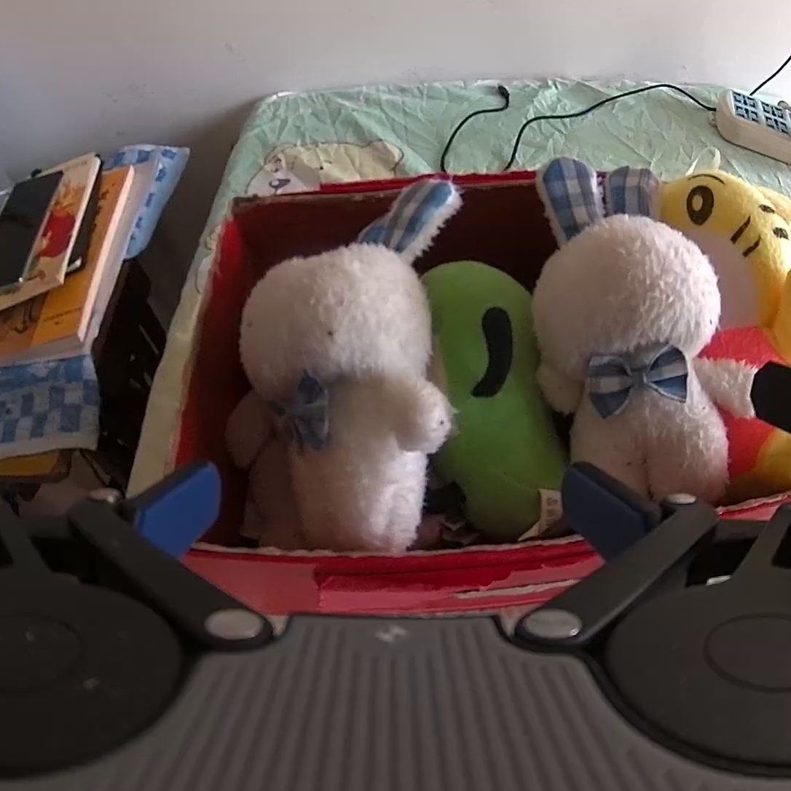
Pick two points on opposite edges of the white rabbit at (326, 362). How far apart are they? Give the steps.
Actual size ≈ 7.0 cm
Edges: (241, 360), (427, 366)
Size in pixels = √((427 − 241)² + (366 − 360)²) = 186 px
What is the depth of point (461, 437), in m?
0.222
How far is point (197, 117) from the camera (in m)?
0.642
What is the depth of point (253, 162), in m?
0.534
